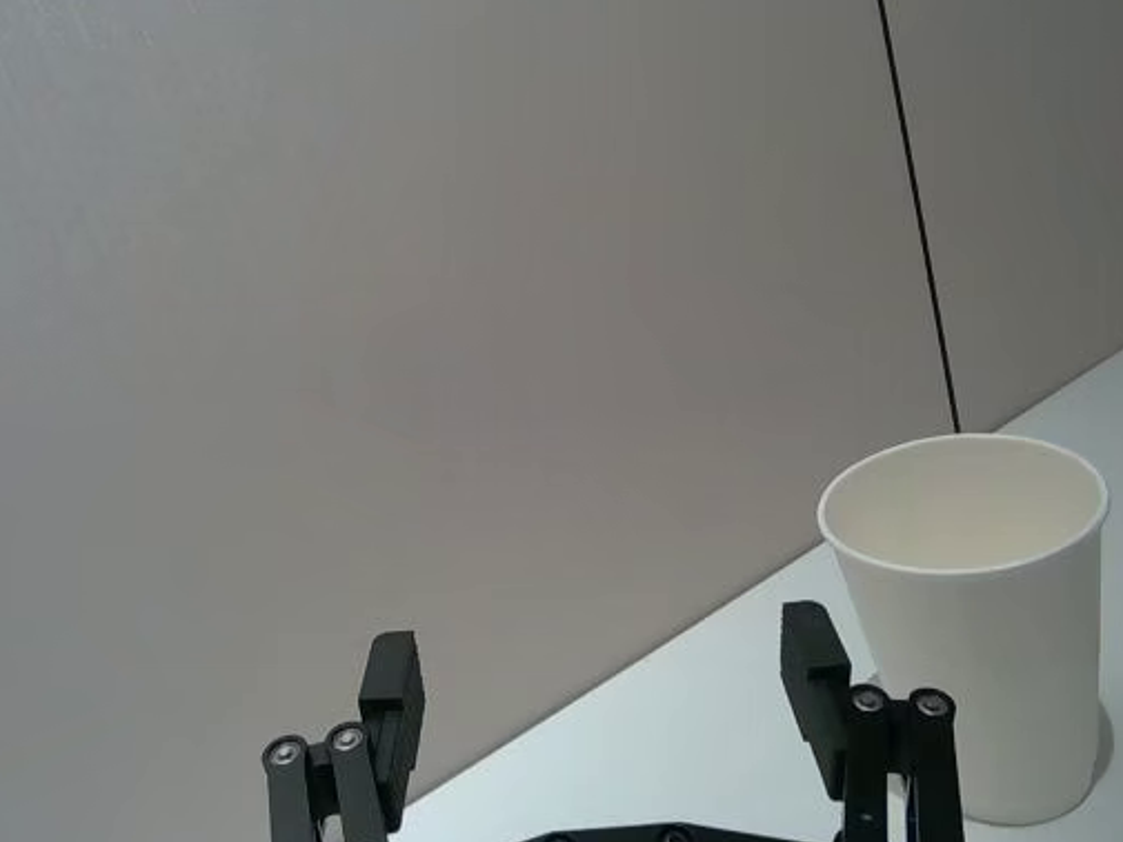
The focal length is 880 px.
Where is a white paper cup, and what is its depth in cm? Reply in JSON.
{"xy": [966, 536], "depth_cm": 32.8}
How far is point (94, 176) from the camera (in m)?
0.299
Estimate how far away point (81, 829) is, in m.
0.316
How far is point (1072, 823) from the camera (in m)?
0.289
